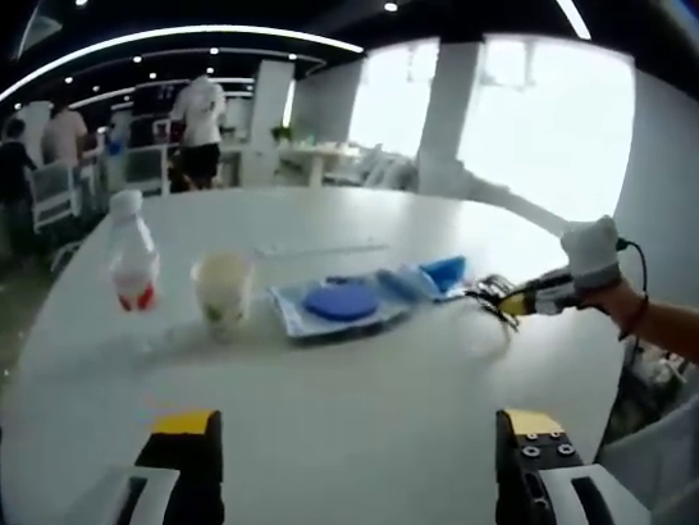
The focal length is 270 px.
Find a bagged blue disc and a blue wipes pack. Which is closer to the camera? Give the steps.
Bagged blue disc: pixel (342, 301), depth ~ 36.9 cm
Blue wipes pack: pixel (446, 269), depth ~ 48.1 cm
Compare the depths: 36.9 < 48.1
Closer to the camera: bagged blue disc
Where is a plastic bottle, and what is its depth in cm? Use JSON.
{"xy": [133, 259], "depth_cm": 18.4}
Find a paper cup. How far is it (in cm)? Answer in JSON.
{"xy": [224, 288], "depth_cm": 24.3}
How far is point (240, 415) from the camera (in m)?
0.21
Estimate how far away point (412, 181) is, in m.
2.42
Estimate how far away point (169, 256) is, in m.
0.41
